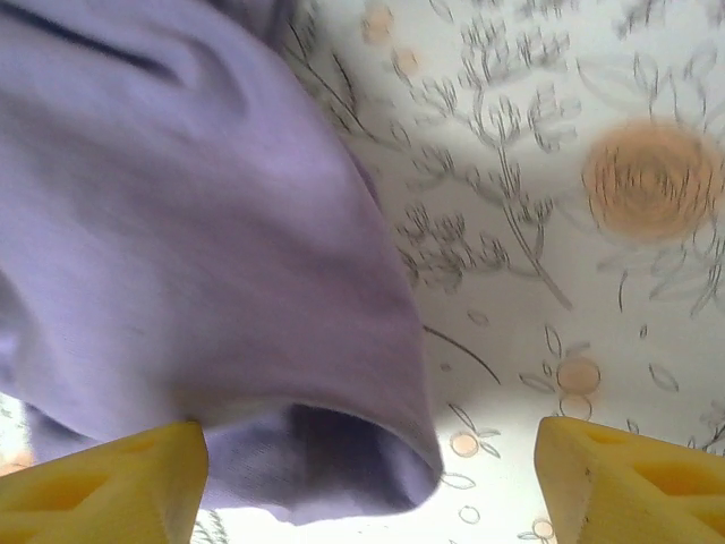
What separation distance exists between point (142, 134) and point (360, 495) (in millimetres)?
112

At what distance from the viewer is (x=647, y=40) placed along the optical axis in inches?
5.52

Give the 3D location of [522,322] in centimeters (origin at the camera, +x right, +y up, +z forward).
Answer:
(5.1, -1.6, 14.4)

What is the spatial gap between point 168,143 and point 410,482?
110 millimetres

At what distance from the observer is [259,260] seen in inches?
4.23

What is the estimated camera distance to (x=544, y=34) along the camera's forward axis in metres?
0.147

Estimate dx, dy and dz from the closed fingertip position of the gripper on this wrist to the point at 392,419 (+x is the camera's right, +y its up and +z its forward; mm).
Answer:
(5, 3, 4)

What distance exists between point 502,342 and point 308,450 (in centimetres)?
7.0

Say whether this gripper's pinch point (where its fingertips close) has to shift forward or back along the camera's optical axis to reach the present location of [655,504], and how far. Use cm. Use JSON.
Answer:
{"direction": "back", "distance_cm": 3.4}

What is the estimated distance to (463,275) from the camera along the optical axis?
0.149 m

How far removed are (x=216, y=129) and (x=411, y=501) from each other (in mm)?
114

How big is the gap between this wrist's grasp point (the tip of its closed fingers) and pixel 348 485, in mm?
32

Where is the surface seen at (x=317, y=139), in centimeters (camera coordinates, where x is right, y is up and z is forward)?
(-1.3, 3.5, 11.9)

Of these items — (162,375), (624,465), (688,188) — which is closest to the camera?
(624,465)

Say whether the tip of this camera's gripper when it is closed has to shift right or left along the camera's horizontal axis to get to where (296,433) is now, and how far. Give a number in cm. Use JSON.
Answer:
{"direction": "left", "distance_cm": 2.0}

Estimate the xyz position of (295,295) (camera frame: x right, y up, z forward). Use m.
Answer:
(-0.017, -0.006, 0.106)

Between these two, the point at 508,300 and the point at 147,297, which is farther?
the point at 508,300

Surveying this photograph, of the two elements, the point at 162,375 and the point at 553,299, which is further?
the point at 553,299

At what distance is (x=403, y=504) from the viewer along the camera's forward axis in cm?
11.8

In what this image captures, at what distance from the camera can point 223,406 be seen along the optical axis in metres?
0.094

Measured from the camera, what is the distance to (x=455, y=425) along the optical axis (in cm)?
14.6

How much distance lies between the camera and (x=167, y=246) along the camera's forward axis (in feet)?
0.329

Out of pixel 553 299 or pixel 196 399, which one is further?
pixel 553 299

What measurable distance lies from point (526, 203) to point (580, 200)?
1.7 cm

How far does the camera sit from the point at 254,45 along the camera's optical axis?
4.80 inches

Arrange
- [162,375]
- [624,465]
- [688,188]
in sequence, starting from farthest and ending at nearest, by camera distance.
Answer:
[688,188] > [162,375] > [624,465]

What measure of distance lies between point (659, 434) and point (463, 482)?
62 mm
